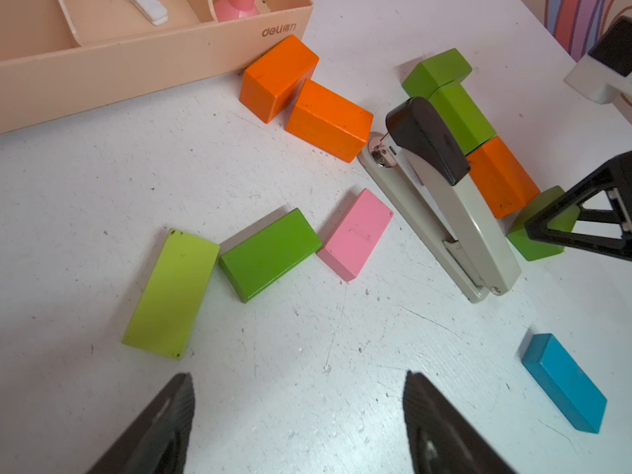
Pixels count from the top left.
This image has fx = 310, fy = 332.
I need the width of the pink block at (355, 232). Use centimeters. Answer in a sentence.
A grasp on the pink block at (355, 232) requires a jaw opening of about 2.9 cm.
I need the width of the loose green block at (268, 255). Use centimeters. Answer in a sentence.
A grasp on the loose green block at (268, 255) requires a jaw opening of about 2.8 cm.
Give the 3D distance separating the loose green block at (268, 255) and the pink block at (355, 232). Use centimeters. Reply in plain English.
Straight-line distance, the loose green block at (268, 255) to the pink block at (355, 232): 6.4 cm.
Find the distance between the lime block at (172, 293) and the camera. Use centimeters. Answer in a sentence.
The lime block at (172, 293) appears at a camera distance of 16.4 cm.
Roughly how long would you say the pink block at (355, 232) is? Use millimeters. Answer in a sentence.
At its longest, the pink block at (355, 232) measures roughly 60 mm.
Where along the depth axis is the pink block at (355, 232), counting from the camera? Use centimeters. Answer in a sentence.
Relative to the camera, the pink block at (355, 232) sits at a depth of 21.3 cm.
